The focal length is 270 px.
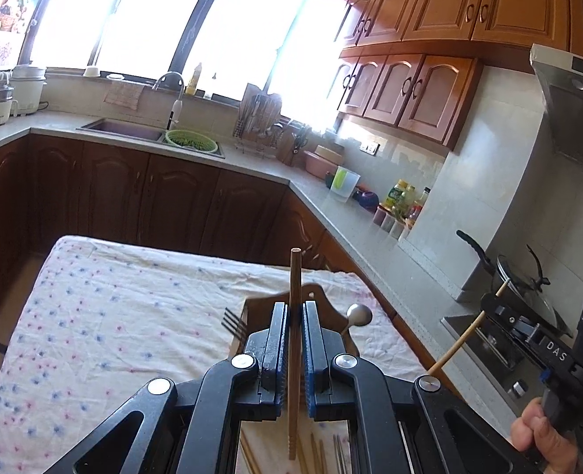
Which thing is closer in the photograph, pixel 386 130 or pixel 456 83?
pixel 456 83

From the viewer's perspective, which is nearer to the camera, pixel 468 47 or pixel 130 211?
pixel 468 47

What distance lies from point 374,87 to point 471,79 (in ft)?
2.037

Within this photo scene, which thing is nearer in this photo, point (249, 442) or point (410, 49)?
point (249, 442)

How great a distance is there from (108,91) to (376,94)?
1.588 meters

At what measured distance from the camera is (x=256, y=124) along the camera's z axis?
150.2 centimetres

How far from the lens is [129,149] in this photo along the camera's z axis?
102.7cm

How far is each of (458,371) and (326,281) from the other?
0.400m

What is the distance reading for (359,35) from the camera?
125.2cm

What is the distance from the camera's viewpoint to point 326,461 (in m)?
0.269

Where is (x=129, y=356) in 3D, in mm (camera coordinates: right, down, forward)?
(-226, 166, 304)

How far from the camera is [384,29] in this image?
1.064m

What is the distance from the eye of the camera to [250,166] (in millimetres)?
1319

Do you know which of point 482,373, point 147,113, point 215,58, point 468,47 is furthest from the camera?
point 215,58

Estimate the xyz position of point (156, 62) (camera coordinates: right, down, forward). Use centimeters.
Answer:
(-91.0, -118.4, 140.1)

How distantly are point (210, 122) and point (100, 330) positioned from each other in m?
1.538

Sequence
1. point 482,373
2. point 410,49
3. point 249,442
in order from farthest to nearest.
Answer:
point 410,49 → point 482,373 → point 249,442

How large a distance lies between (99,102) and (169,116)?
0.507 metres

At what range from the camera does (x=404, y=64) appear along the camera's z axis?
3.536ft

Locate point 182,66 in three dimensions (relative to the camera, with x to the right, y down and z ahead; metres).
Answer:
(-0.732, -1.148, 1.465)

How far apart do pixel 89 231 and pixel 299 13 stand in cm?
198.4

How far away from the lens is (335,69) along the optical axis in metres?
1.659

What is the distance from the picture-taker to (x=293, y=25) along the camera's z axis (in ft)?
5.070
